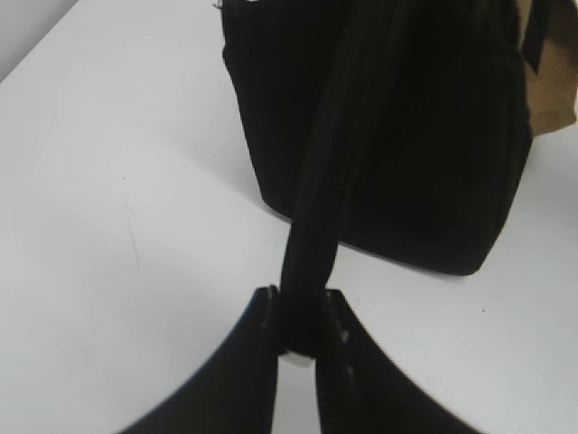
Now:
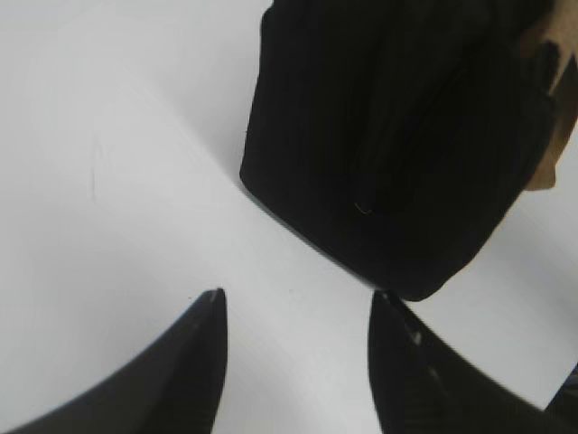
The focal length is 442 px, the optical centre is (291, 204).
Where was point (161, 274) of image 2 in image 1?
[223, 316]
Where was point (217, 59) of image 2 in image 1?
[213, 101]
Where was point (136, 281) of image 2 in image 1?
[204, 329]
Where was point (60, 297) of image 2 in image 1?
[143, 363]
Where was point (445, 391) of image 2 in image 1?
on the gripper
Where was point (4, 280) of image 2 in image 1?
[91, 364]
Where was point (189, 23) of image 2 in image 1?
[179, 78]
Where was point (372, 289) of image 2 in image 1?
[428, 268]
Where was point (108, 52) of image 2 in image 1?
[119, 131]
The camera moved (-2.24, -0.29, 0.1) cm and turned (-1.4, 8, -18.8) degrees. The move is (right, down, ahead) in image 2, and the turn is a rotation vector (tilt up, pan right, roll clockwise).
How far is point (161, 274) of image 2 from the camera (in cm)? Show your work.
Same point in image 1: (223, 316)
Lens distortion: small
With the camera's turn undone = (223, 316) rotated by (1.4, -8, 18.8) degrees = (127, 270)
Shift in x = 127 − 161 = -34 px
Pixels from centre = 127 − 291 = -164 px
Depth = (focal length × move right − pixels from centre × move ahead) ÷ shift = (442 × (-2.24) − (-164) × 0.1) ÷ (-34) = (-990.08 − (-16.4)) ÷ (-34) = -973.68 ÷ (-34) = 28.6 cm
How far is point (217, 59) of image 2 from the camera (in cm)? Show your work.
Same point in image 1: (213, 101)
Lens distortion: small
With the camera's turn undone = (213, 101) rotated by (1.4, -8, 18.8) degrees = (189, 56)
Shift in x = 189 − 217 = -28 px
Pixels from centre = 189 − 291 = -102 px
Depth = (focal length × move right − pixels from centre × move ahead) ÷ shift = (442 × (-2.24) − (-102) × 0.1) ÷ (-28) = (-990.08 − (-10.2)) ÷ (-28) = -979.88 ÷ (-28) = 35.0 cm
